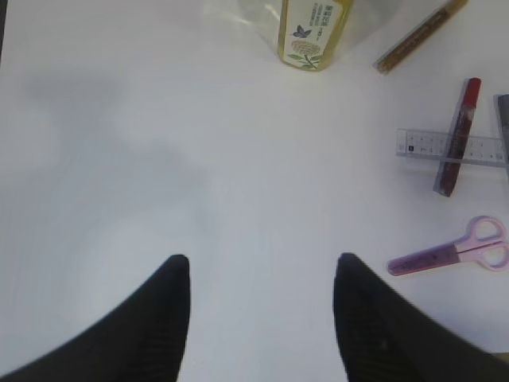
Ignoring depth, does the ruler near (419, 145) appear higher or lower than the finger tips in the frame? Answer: Higher
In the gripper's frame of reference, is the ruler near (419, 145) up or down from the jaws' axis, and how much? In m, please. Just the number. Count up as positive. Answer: -0.043
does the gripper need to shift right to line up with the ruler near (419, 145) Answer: Yes
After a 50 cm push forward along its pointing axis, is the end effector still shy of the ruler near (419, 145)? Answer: No
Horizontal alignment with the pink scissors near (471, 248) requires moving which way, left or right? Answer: right
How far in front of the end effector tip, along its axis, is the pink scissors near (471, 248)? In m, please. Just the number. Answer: 0.241
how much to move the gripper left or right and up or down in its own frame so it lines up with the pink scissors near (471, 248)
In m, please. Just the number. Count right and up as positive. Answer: 0.211, -0.133
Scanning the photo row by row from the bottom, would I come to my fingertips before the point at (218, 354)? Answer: No
